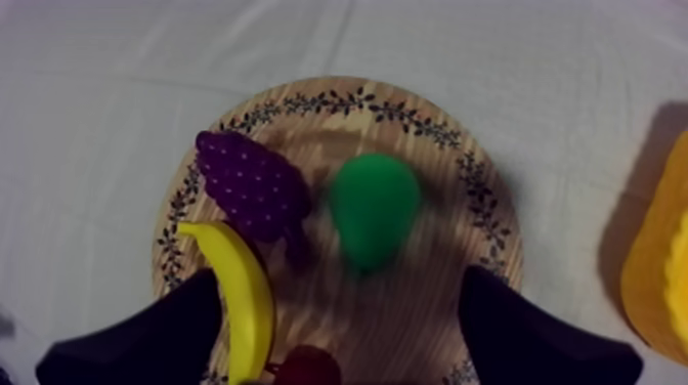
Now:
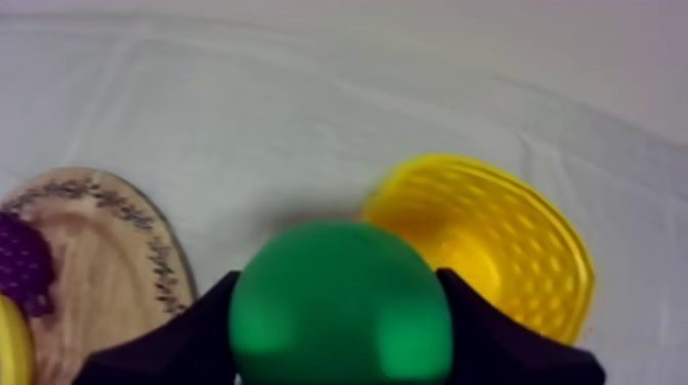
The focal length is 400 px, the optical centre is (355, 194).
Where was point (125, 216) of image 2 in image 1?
[418, 131]
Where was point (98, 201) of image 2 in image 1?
[376, 114]
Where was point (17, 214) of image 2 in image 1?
[244, 135]
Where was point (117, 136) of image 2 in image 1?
[382, 46]
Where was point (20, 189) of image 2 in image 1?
[247, 106]
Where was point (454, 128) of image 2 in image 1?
out of view
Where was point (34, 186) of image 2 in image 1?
[269, 101]
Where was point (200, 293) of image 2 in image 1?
[515, 216]
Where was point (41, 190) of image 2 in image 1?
[281, 106]
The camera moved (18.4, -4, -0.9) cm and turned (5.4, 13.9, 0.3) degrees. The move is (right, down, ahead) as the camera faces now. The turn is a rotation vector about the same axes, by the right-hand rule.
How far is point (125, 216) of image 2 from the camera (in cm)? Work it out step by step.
Match in image 1: (418, 131)
Lens distortion: too large to triangulate
Depth ≈ 31.9 cm
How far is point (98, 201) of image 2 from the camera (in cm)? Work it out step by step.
Match in image 1: (376, 114)
Lens distortion: too large to triangulate
Depth ≈ 32.1 cm
